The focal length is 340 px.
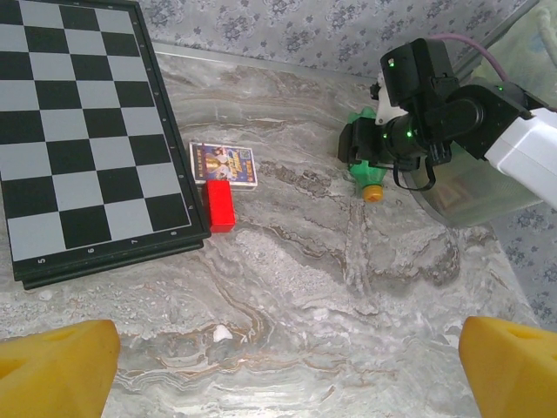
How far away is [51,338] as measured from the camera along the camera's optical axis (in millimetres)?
79

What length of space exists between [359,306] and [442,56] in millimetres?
329

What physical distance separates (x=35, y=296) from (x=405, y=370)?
44.9 cm

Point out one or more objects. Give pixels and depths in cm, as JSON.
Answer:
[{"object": "chessboard", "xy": [78, 131], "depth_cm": 36.5}]

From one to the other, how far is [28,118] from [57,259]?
0.509ft

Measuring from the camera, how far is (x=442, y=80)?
0.38 m

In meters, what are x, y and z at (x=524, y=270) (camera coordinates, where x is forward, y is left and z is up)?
(0.713, -0.511, -0.128)

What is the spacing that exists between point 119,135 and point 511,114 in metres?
0.40

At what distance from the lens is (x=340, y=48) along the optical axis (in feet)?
2.12

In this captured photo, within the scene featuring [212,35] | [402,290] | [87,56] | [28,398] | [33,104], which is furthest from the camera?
[212,35]

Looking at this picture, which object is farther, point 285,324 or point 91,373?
point 285,324

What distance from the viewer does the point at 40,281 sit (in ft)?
1.05

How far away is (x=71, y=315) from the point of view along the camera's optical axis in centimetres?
33.0

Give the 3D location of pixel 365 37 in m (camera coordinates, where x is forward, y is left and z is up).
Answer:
(0.637, -0.156, 0.323)

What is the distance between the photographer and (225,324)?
0.39 metres

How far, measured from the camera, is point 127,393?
0.32m

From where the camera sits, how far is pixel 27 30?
1.273 ft

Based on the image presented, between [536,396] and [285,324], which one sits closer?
[536,396]
